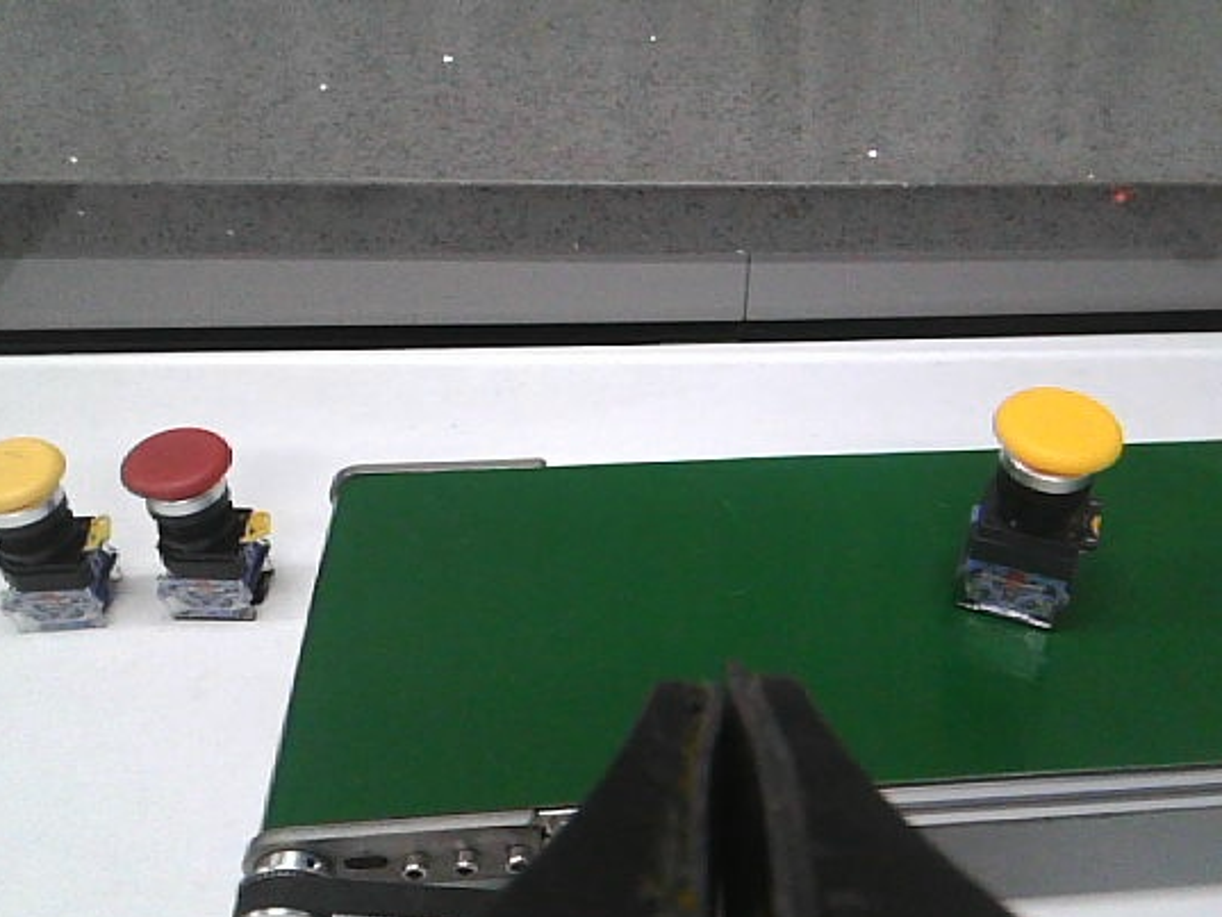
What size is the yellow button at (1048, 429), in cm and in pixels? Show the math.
True size: about 3.7 cm
Edge pixels: (994, 419), (1119, 444)
Apparent size = sqrt((1119 - 994)^2 + (444 - 419)^2) = 127 px
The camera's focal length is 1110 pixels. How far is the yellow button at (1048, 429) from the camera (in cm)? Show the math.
Depth = focal length * true size / apparent size = 1110 * 3.7 / 127 = 32.3 cm
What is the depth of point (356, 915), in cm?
29.6
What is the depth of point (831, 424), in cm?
55.9
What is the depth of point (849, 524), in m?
0.406
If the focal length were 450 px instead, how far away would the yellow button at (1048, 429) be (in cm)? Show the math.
Depth = focal length * true size / apparent size = 450 * 3.7 / 127 = 13.1 cm
